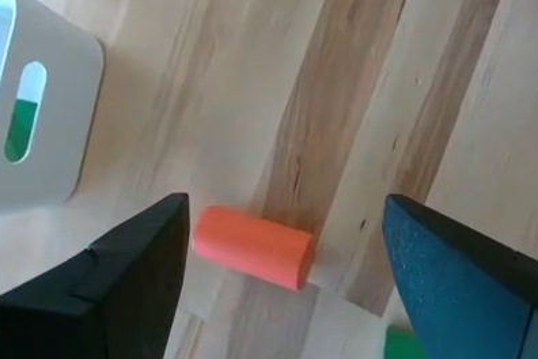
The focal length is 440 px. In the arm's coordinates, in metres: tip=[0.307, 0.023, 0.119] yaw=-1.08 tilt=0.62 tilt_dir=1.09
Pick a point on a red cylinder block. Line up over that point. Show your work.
Red cylinder block: at (252, 248)
Spot straight below the gripper: (368, 211)
Error right in the picture ≈ -0.056 m
Error up in the picture ≈ -0.019 m
Picture right, in the arm's axes = (cos(yaw), sin(yaw)) = (cos(-1.08), sin(-1.08)) = (0.471, -0.882)
Picture up, in the arm's axes = (-sin(yaw), cos(yaw)) = (0.882, 0.471)
Move = error right · picture right + error up · picture up = -0.056 · (0.471, -0.882) + (-0.019) · (0.882, 0.471) = (-0.043, 0.040) m
Goal = tip + move = (0.307, 0.023) + (-0.043, 0.040) = (0.264, 0.063) m
Length of the move = √((-0.043)² + 0.040²) = 0.059 m
Already lined up (within 0.02 m)? 0.059 ≥ 0.02, so no
